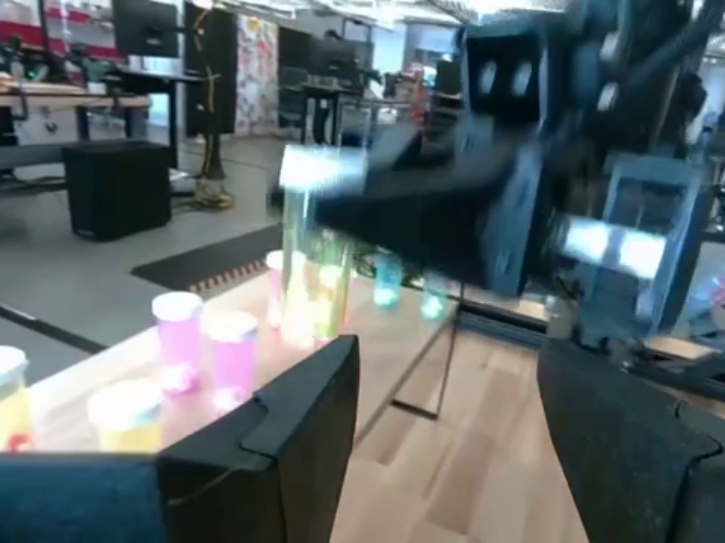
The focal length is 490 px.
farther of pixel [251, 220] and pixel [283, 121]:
Pixel [283, 121].
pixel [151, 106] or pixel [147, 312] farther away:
Pixel [151, 106].
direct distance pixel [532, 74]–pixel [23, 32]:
4.6 meters.
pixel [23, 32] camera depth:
3.7 meters.
